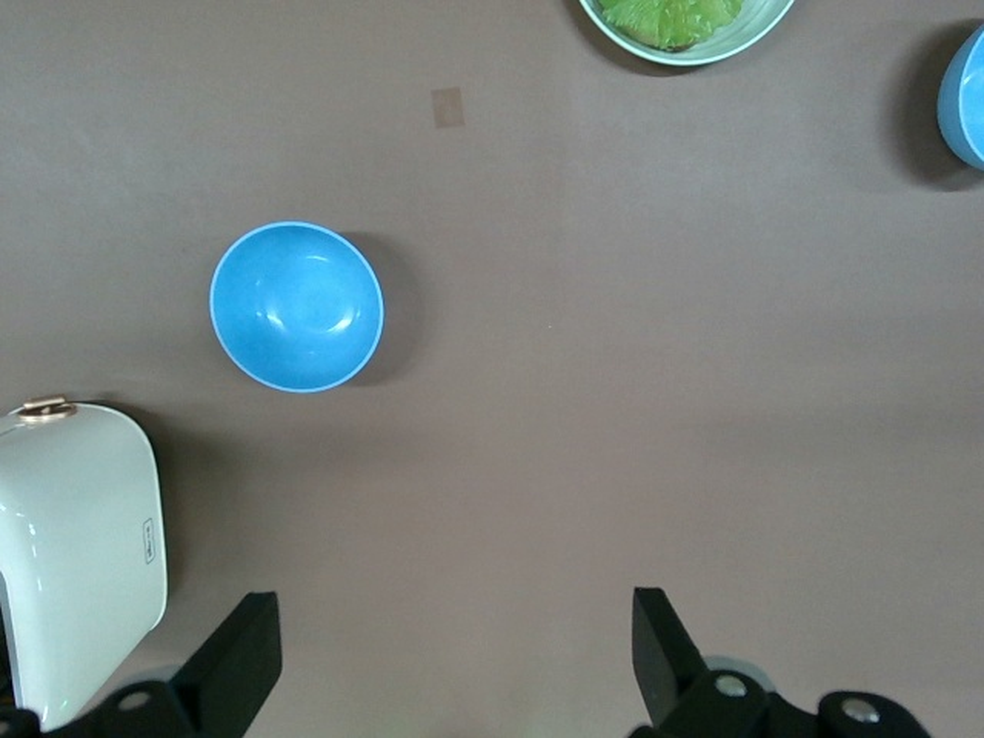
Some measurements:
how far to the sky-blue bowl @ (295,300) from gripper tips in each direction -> 162 mm left / 96 mm up / 353 mm forward
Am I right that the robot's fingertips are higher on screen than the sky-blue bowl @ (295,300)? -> no
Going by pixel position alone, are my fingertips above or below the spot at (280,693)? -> above
